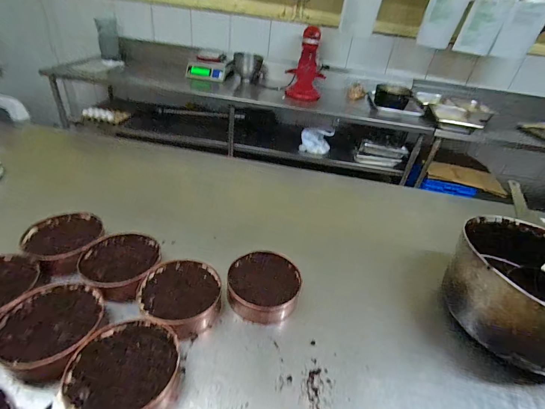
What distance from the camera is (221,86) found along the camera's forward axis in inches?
86.01

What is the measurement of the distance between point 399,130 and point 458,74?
2.440 feet

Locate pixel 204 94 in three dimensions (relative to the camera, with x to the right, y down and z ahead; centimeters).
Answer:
(-52.4, -84.7, 226.2)

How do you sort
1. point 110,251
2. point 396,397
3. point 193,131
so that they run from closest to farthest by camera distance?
point 396,397 → point 110,251 → point 193,131

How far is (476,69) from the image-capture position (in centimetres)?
207.8

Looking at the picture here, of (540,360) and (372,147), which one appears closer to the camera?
(540,360)

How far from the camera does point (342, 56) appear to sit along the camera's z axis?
2180 mm

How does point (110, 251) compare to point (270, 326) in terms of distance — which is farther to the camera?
point (110, 251)

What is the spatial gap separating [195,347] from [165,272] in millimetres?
164

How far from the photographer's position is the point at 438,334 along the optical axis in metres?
0.619

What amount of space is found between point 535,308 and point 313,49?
1.898 meters

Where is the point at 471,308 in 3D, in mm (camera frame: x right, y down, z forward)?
(379, 198, 558)

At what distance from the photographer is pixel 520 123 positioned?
2181mm

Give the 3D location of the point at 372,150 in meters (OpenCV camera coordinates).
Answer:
(0.696, -0.377, 2.031)

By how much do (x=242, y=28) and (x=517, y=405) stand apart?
2.590 m

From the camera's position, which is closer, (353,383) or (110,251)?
(353,383)

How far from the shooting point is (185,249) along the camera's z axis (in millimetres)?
763

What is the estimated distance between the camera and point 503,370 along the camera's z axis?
1.733 ft

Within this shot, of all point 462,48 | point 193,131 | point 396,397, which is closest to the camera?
point 396,397

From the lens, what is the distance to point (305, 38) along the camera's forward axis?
6.169 feet

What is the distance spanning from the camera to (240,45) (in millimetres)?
2394

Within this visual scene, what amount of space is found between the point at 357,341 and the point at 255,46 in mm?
2391

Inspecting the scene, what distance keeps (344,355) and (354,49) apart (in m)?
2.222
